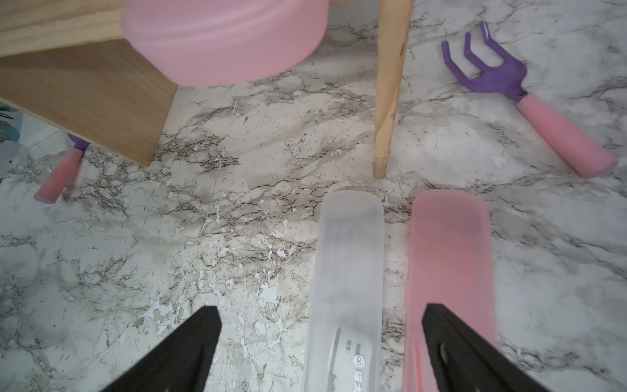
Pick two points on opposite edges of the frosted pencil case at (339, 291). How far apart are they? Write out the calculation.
True span ≈ 8.2 cm
Endpoints: (309, 290), (382, 294)
Span in the image = √((382 - 309)² + (294 - 290)²) = 73 px
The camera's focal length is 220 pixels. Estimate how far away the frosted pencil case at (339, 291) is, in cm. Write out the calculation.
Distance = focal length · true span / span in the image = 220 · 8.2 / 73 = 24.7 cm
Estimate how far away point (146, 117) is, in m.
0.365
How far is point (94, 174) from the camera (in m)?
0.397
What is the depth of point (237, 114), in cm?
36.5
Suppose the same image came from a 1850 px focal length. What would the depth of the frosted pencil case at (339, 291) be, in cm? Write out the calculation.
Distance = focal length · true span / span in the image = 1850 · 8.2 / 73 = 207.8 cm
